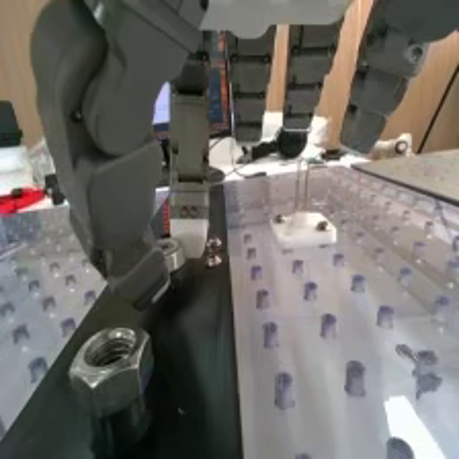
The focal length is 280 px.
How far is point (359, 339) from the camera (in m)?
0.108
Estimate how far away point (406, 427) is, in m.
0.077
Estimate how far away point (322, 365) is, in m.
0.099
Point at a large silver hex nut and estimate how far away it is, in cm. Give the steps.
Location: (111, 369)
Opposite edges: (96, 334), (130, 402)
Size in the image = sqrt((130 - 96)**2 + (402 - 334)**2) = 76 px
Physical size ~ 1.9 cm
Depth = focal length * physical size / size in the image = 280 * 1.9 / 76 = 7.0 cm
